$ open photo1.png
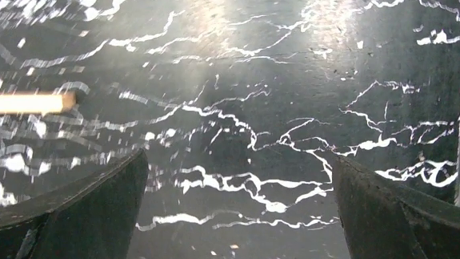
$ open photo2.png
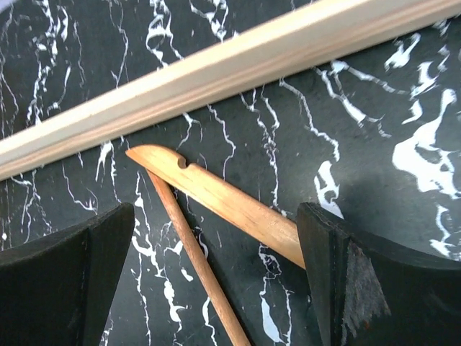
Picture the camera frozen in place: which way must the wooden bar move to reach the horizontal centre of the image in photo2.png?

Left

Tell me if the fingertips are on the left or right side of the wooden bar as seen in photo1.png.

Right

